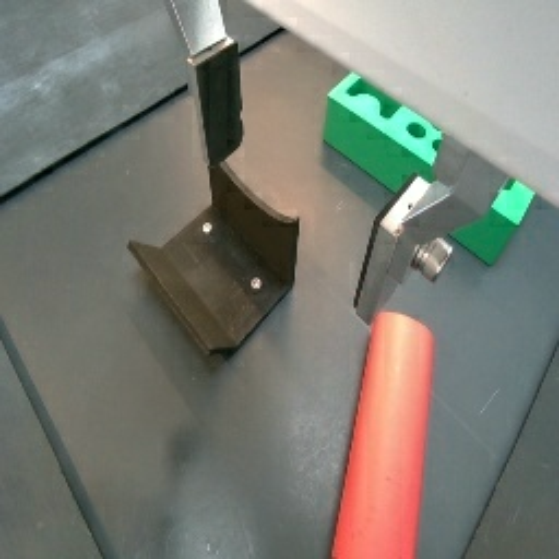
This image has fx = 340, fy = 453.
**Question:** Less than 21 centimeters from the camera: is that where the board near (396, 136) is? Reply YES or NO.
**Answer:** NO.

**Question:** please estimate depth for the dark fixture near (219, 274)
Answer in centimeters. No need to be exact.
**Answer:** ~34 centimeters.

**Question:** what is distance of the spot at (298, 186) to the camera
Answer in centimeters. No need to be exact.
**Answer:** ~41 centimeters.

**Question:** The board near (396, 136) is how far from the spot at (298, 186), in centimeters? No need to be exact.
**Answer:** ~12 centimeters.

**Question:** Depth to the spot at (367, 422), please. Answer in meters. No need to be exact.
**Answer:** ~0.26 meters.

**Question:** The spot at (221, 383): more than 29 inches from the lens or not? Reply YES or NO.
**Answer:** NO.

